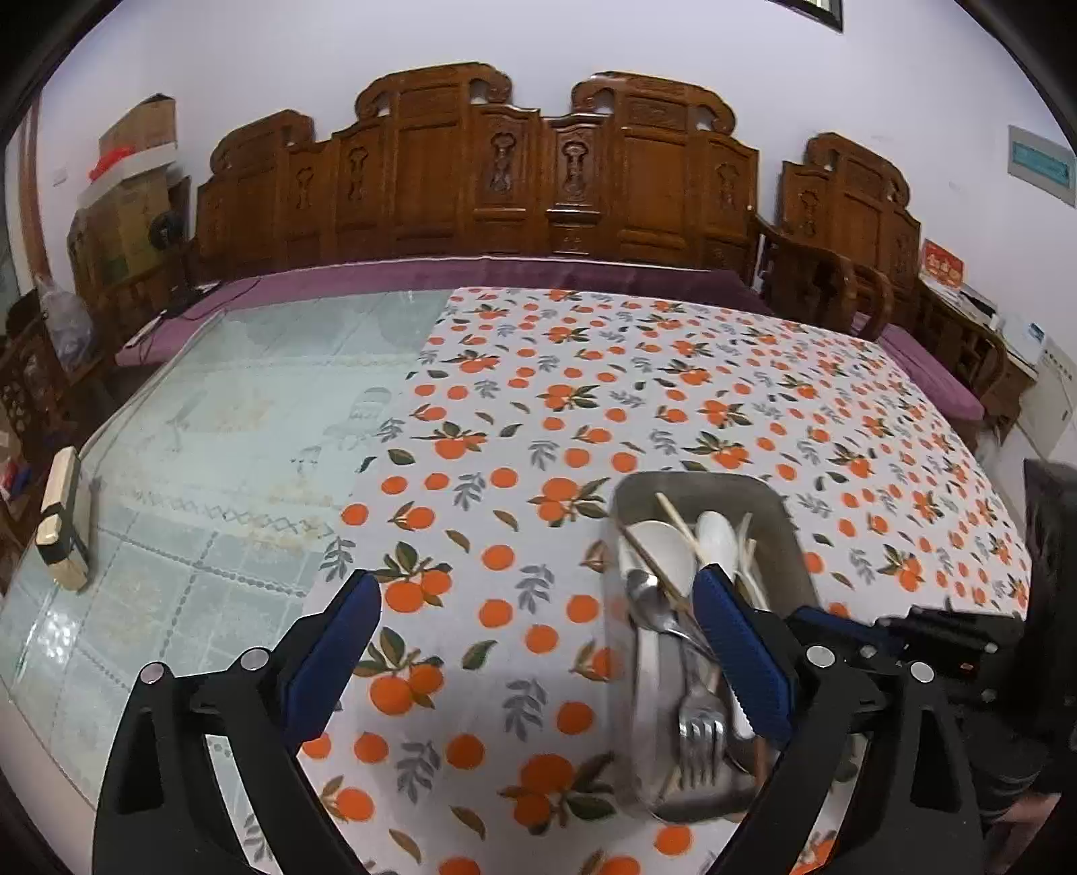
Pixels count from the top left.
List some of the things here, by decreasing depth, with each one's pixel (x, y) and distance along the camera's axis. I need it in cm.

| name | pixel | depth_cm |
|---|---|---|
| purple seat cushion | [725, 288] | 102.7 |
| carved wooden sofa | [435, 161] | 101.8 |
| metal spoon | [650, 608] | 22.0 |
| orange print tablecloth | [471, 736] | 18.6 |
| gray metal tray | [644, 698] | 18.3 |
| metal fork | [703, 716] | 18.0 |

